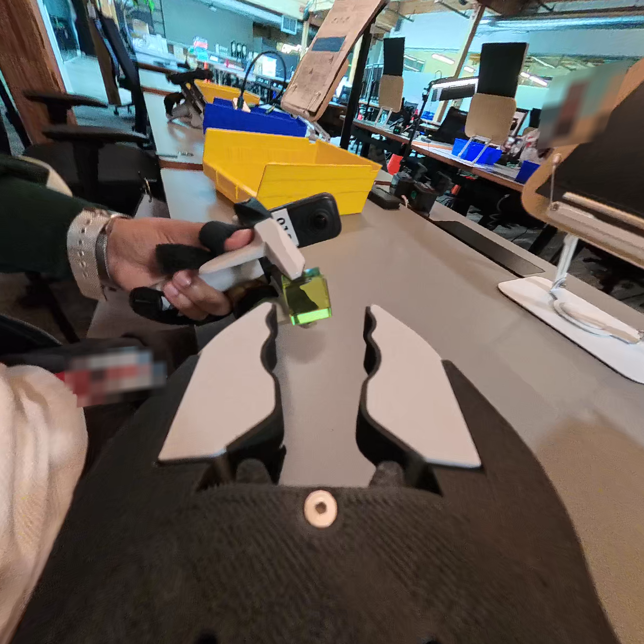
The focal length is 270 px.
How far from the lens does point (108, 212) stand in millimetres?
235

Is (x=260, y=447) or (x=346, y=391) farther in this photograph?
(x=346, y=391)

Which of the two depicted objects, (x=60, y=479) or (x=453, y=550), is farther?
(x=60, y=479)

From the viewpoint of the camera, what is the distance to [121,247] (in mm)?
221

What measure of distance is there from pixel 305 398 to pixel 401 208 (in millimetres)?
660

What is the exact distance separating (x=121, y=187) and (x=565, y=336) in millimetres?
1188

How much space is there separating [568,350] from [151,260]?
1.672 ft

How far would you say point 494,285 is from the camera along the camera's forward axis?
480 mm

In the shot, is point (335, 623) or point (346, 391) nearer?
point (335, 623)

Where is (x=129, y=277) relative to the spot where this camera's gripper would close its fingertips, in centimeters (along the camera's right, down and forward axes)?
(-16.1, -3.0, 8.1)

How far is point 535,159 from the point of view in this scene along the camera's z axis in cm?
179.4

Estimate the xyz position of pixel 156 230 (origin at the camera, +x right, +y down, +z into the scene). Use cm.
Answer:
(-13.4, -7.5, 22.0)

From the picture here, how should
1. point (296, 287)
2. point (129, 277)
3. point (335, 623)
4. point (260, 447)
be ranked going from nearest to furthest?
point (335, 623)
point (260, 447)
point (296, 287)
point (129, 277)

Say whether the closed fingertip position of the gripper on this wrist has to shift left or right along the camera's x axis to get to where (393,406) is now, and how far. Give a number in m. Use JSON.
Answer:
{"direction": "right", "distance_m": 0.020}

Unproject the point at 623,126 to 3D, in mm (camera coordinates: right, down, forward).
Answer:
(378, -246, 339)

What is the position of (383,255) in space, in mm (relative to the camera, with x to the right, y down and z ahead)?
(111, -120, 486)

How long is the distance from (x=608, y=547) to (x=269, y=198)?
20.92 inches

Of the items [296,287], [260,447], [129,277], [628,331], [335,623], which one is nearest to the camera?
[335,623]

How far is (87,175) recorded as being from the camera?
78.5 cm

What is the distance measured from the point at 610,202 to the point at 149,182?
88.2 cm

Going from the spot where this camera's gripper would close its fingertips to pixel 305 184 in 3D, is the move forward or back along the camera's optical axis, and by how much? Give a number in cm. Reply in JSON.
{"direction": "forward", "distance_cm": 32.4}

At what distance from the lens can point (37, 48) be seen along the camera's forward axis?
111.5 centimetres

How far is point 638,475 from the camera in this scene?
24.3 cm

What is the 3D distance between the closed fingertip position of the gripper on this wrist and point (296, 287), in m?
0.020

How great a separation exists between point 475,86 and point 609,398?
2.332 m

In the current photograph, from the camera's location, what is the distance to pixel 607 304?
20.09 inches

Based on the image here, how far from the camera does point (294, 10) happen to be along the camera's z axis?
4834 mm
